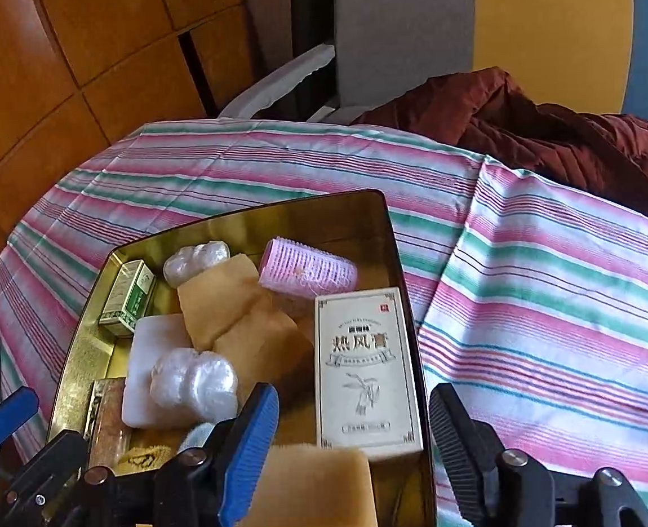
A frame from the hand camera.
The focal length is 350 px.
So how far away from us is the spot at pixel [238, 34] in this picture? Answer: 108.3 cm.
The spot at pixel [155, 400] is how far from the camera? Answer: 19.6 cm.
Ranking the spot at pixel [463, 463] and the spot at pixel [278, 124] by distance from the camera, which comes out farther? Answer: The spot at pixel [278, 124].
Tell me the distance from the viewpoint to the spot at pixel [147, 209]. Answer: 43.7 cm.
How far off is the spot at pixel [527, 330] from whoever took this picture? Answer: 21.7 cm.
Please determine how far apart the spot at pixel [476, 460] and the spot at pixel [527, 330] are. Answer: 18.5 cm.
